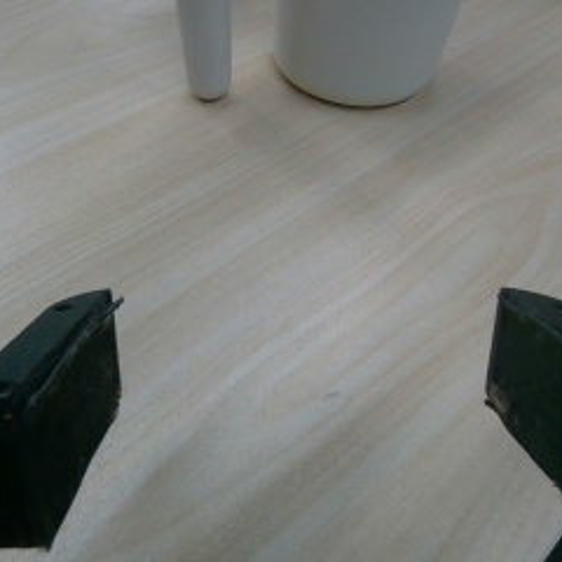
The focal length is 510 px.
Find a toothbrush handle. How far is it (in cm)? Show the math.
Position in the image: (214, 40)
Endpoints: (183, 50), (230, 50)
Span in the image = 230 - 183 = 47 px
Physical span ≈ 1.8 cm
Depth = focal length · physical span / span in the image = 510 · 1.8 / 47 = 19.5 cm
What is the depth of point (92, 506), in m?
0.12
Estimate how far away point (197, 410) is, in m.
0.13
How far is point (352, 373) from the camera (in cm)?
13.9
